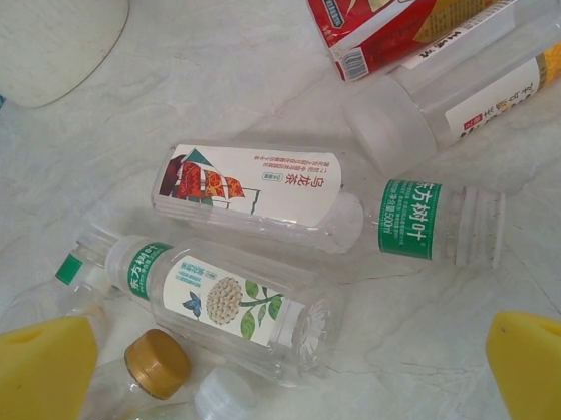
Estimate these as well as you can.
> To place a cup beside the white flower label at pixel (202, 292) on the side away from the white-labelled bottle at pixel (541, 33), should it go left or right of the white flower label at pixel (202, 292) in the image?
left
> Suppose the robot is aiming for the white flower label at pixel (202, 292) but is positioned above the white-labelled bottle at pixel (541, 33) by mistake. To fix this, should it move left or right?
left
> If you read the image row by row starting at the bottom edge, which of the white flower label at pixel (202, 292) or the gold cap at pixel (158, 362) comes up first?
the gold cap
